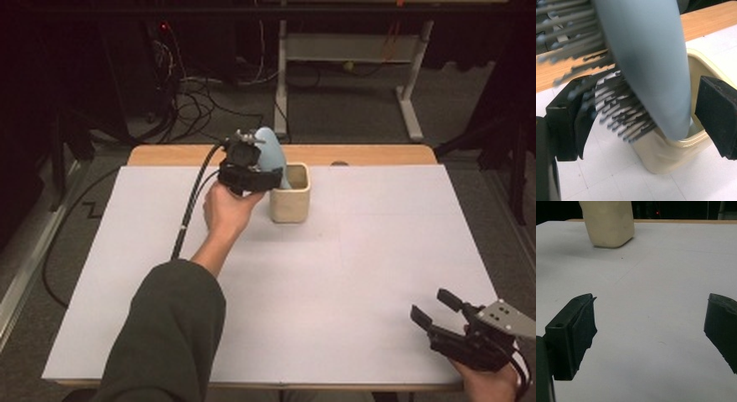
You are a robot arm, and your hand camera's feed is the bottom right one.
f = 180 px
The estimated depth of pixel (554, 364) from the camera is 2.9 inches.
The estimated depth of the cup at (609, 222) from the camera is 12.9 inches.
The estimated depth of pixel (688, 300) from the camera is 8.3 inches.
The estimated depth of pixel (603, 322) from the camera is 7.9 inches.
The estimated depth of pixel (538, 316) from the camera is 8.9 inches.
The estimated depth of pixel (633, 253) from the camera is 13.2 inches.
